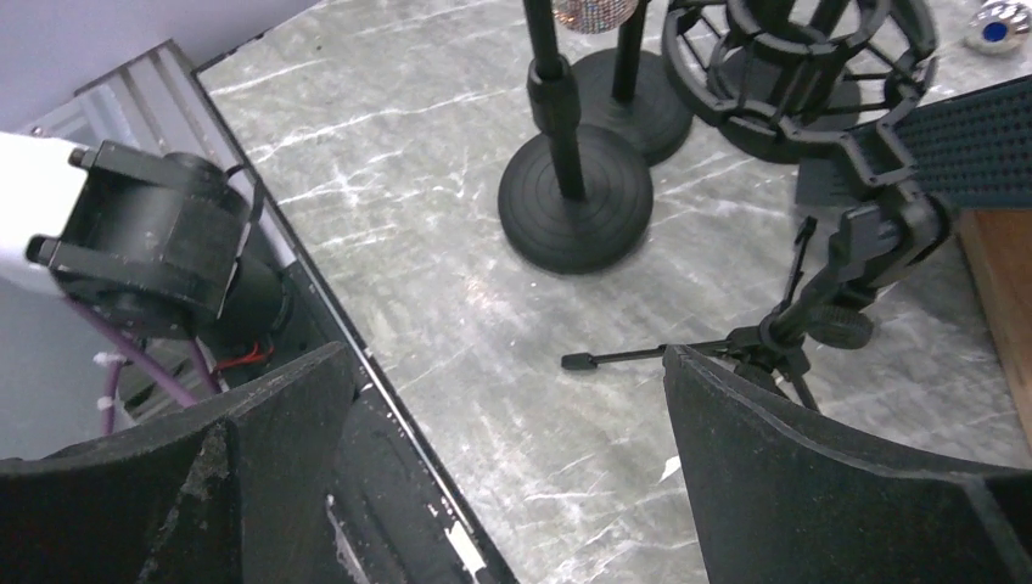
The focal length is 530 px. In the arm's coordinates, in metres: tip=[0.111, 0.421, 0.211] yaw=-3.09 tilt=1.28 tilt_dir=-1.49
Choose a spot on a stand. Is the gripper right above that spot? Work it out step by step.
Stand: at (575, 189)
Going straight down, the gripper lands at: (552, 445)
Gap right in the picture: about 0.021 m
Gap up in the picture: about 0.156 m
Picture right, in the arm's axes = (cos(yaw), sin(yaw)) = (cos(-3.09), sin(-3.09)) = (-0.999, -0.052)
Picture up, in the arm's axes = (-sin(yaw), cos(yaw)) = (0.052, -0.999)
Move = gap right * picture right + gap up * picture up = 0.021 * (-0.999, -0.052) + 0.156 * (0.052, -0.999) = (-0.013, -0.157) m
Goal = tip + move = (0.111, 0.421) + (-0.013, -0.157) = (0.098, 0.264) m
Distance to move = sqrt((-0.013)^2 + (-0.157)^2) = 0.158 m
Lined up (within 0.02 m)? 0.158 >= 0.02, so no
